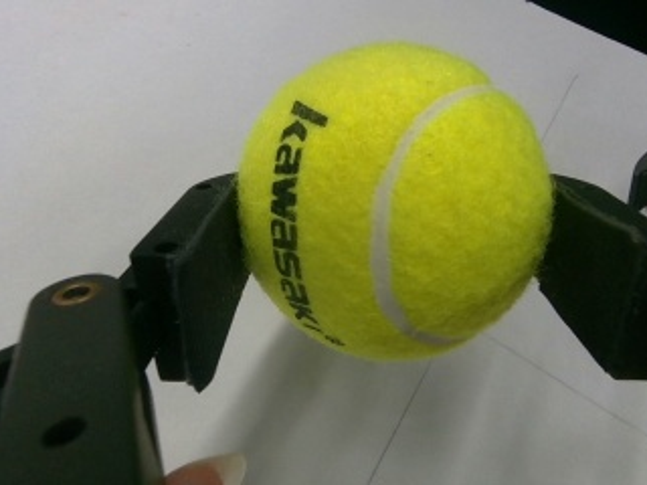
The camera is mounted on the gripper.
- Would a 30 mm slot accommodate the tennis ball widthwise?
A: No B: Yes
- A
